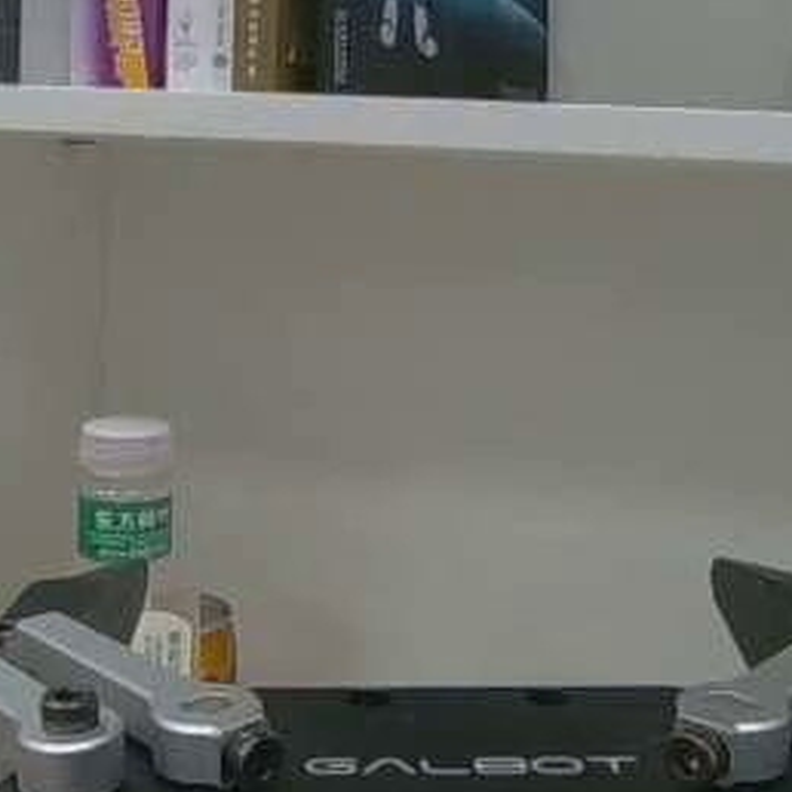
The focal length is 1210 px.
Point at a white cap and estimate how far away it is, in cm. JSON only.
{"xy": [115, 443], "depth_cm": 48.6}
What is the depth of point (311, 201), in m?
0.70
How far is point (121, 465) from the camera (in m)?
0.51
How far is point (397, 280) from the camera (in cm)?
69.4
